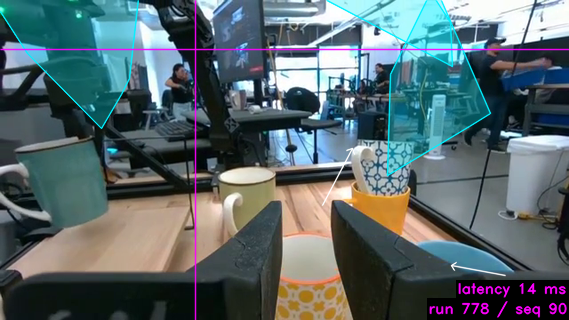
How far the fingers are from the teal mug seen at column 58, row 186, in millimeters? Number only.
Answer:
436
